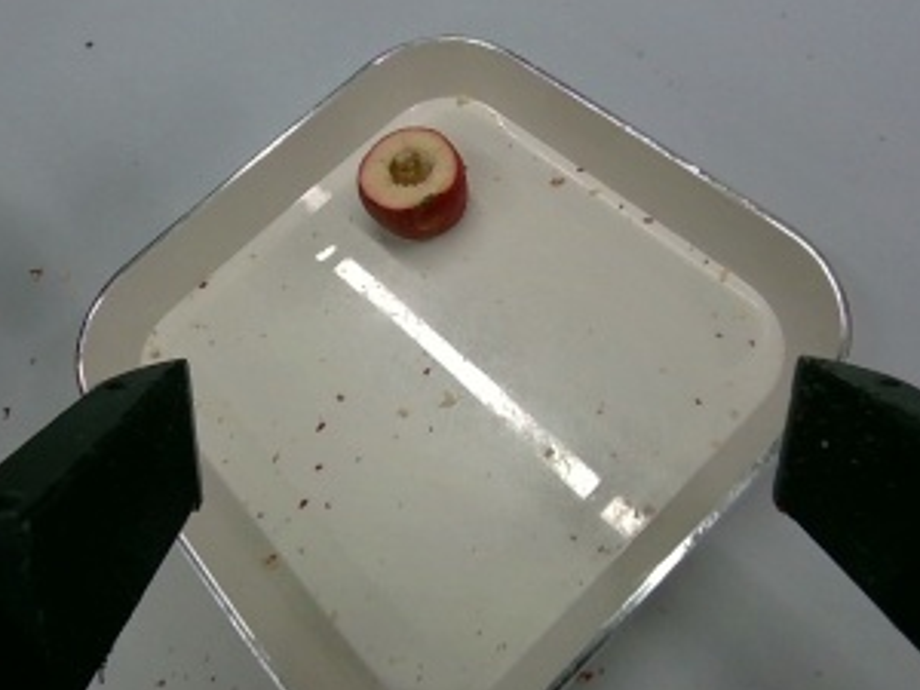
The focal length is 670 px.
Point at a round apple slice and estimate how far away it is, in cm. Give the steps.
Location: (409, 167)
Edge pixels: (376, 144), (454, 222)
Apparent size = sqrt((454 - 376)^2 + (222 - 144)^2) = 110 px
Actual size ≈ 3.0 cm
Distance from the camera = focal length * actual size / apparent size = 670 * 3.0 / 110 = 18.3 cm
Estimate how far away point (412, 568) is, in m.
0.154
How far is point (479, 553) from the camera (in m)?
0.153
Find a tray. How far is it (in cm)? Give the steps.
Location: (492, 394)
Edge pixels: (224, 605), (651, 144)
Apparent size = sqrt((651 - 224)^2 + (605 - 144)^2) = 628 px
Actual size ≈ 15.6 cm
Distance from the camera = focal length * actual size / apparent size = 670 * 15.6 / 628 = 16.6 cm
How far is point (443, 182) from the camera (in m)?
0.174
